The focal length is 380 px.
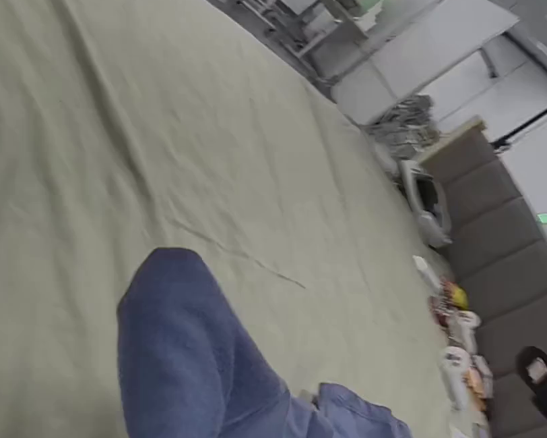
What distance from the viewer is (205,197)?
37.5cm

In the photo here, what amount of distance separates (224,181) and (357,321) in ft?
0.83

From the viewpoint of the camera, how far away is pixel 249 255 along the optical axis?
1.244ft

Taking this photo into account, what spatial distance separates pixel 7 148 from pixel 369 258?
1.876 feet

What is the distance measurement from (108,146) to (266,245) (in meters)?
0.19

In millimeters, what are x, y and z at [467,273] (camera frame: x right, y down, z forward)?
(612, 144, 1110)

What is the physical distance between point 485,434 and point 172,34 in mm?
1111

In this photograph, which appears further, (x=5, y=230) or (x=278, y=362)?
(x=278, y=362)

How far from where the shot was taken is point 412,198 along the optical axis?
1.12 meters

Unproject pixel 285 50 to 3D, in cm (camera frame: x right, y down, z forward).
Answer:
(19.1, -170.8, 372.5)

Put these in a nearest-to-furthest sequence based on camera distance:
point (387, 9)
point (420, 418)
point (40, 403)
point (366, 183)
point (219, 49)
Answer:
1. point (40, 403)
2. point (420, 418)
3. point (219, 49)
4. point (366, 183)
5. point (387, 9)

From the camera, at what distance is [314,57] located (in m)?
4.26

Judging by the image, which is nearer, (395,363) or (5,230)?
(5,230)

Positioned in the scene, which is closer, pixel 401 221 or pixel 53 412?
pixel 53 412

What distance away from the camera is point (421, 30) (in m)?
3.09

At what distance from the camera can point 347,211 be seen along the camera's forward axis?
69.5cm

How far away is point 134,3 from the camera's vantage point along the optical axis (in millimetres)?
538

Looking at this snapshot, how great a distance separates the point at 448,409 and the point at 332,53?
13.151ft

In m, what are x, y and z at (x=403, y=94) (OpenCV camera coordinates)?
(1.037, -0.971, 2.854)

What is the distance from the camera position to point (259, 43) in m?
0.94

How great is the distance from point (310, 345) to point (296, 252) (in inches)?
4.70

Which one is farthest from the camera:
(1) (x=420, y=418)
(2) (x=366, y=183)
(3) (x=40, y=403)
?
(2) (x=366, y=183)

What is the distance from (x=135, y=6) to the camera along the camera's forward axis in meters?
0.53
